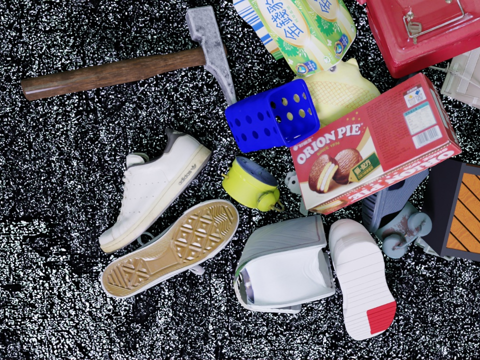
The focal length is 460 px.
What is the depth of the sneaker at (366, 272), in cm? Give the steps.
Edge pixels: (349, 219), (373, 336)
Physical size across the line of sight ≈ 20.3 cm
Apparent size = √((373 - 349)² + (336 - 219)²) = 119 px
Distance from the camera = focal length × physical size / apparent size = 460 × 20.3 / 119 = 78.5 cm
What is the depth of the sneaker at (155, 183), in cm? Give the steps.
Edge pixels: (197, 140), (99, 245)
Physical size across the line of sight ≈ 23.4 cm
Apparent size = √((197 - 99)² + (245 - 140)²) = 144 px
Distance from the camera = focal length × physical size / apparent size = 460 × 23.4 / 144 = 74.8 cm
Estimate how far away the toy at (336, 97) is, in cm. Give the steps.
Edge pixels: (319, 122), (379, 91)
Physical size across the line of sight ≈ 11.0 cm
Apparent size = √((379 - 319)² + (122 - 91)²) = 68 px
Distance from the camera = focal length × physical size / apparent size = 460 × 11.0 / 68 = 74.4 cm
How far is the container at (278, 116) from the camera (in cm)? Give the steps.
Edge pixels: (233, 135), (314, 105)
Physical size across the line of sight ≈ 13.4 cm
Apparent size = √((314 - 233)² + (135 - 105)²) = 86 px
Distance from the camera = focal length × physical size / apparent size = 460 × 13.4 / 86 = 71.7 cm
